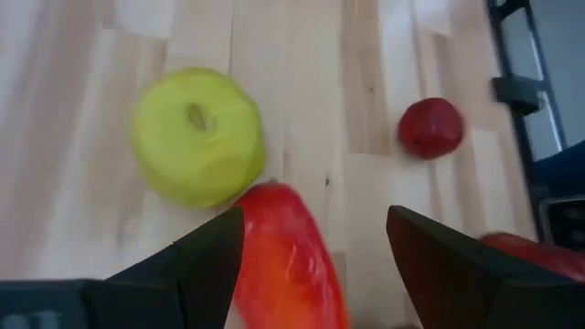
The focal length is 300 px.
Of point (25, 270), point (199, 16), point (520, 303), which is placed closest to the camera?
point (520, 303)

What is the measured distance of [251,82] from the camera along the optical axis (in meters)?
0.222

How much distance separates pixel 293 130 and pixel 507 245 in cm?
15.8

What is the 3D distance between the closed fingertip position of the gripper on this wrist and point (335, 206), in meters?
0.107

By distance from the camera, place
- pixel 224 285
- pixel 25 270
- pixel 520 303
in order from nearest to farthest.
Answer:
pixel 520 303 < pixel 224 285 < pixel 25 270

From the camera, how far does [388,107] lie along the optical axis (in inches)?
9.95

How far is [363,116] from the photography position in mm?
243

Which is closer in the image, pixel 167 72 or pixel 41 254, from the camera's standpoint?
pixel 41 254

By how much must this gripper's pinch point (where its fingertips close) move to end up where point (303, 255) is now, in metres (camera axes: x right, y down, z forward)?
(-0.006, 0.025, 0.038)

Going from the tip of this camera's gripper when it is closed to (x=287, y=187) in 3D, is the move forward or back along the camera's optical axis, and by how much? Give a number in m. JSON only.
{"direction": "forward", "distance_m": 0.061}

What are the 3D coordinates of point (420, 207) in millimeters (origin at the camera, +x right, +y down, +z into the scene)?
(99, 32, 234)

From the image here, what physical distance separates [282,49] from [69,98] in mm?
151

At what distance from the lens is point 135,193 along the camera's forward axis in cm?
18.0

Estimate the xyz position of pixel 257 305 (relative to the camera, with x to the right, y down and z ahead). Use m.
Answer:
(-0.018, 0.066, 0.141)

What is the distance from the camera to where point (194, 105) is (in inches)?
5.49

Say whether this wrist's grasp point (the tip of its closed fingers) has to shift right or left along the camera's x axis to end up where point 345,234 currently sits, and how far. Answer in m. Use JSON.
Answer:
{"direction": "right", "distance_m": 0.026}

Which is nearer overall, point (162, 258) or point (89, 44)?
point (162, 258)

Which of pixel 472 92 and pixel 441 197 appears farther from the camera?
pixel 472 92

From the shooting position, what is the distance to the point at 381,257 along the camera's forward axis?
0.701ft

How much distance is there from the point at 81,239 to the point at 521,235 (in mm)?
331

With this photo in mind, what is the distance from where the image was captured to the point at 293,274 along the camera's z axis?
14.3 cm

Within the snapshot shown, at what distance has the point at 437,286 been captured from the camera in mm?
77

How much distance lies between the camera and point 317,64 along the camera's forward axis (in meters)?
0.244

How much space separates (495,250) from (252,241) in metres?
0.104

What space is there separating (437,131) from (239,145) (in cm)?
14.8

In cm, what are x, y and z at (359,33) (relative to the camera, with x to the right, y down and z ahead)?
(5.9, -12.1, 26.7)

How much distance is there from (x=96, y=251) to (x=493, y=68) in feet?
1.250
